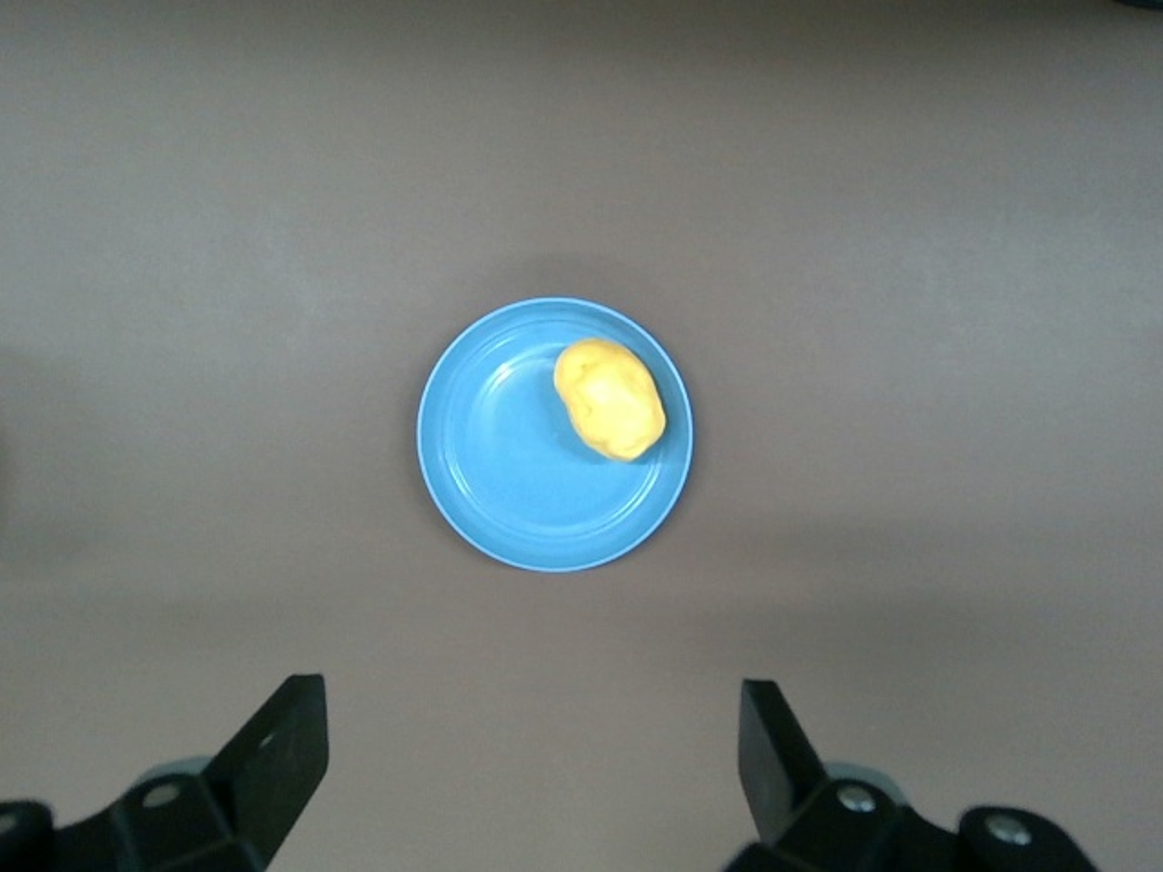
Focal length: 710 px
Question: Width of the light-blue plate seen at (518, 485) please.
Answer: ~19.7 cm

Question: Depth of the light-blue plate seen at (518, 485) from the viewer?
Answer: ~51.9 cm

